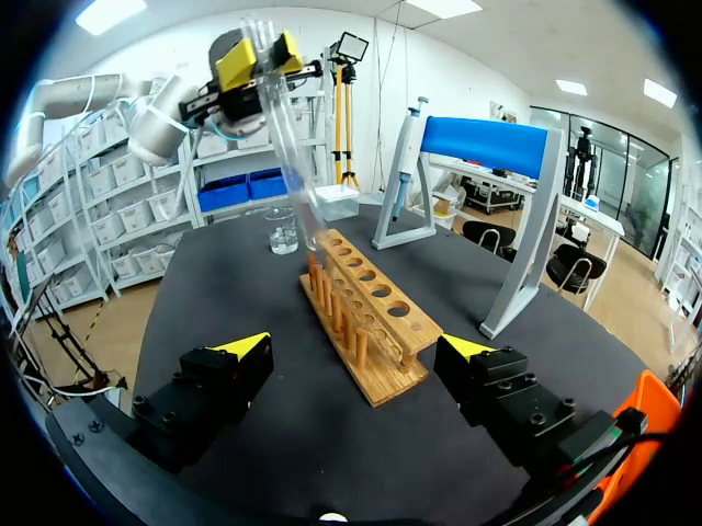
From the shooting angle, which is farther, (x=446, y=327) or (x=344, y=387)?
(x=446, y=327)

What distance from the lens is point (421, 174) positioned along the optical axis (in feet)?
1.48

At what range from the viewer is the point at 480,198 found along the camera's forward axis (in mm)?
2878

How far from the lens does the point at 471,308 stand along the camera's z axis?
31.3 cm

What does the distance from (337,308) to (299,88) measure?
1868 millimetres

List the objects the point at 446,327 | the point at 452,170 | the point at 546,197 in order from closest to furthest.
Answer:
the point at 546,197 → the point at 446,327 → the point at 452,170

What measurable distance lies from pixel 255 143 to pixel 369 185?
61.48 inches

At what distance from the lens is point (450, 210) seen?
227.6cm

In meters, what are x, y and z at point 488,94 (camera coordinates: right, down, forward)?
(2.380, -2.885, 2.875)

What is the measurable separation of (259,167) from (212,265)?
1.99 m

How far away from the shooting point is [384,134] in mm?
2502

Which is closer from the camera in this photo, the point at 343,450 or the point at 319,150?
the point at 343,450

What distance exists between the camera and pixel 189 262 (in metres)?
0.44

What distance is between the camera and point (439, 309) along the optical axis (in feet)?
1.04

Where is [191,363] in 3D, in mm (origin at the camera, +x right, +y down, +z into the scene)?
(-59, 38, 60)

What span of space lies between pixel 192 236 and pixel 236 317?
443 mm

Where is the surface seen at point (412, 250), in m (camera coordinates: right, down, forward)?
(0.119, -0.011, 0.471)

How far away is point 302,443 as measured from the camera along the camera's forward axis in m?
0.16

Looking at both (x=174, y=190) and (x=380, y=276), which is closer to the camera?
(x=380, y=276)

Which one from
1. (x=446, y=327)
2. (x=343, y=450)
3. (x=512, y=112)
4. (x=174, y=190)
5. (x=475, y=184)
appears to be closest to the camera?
(x=343, y=450)

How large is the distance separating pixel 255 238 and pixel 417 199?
287.2 centimetres

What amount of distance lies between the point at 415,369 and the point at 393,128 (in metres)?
2.87

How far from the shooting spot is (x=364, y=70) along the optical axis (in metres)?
1.99
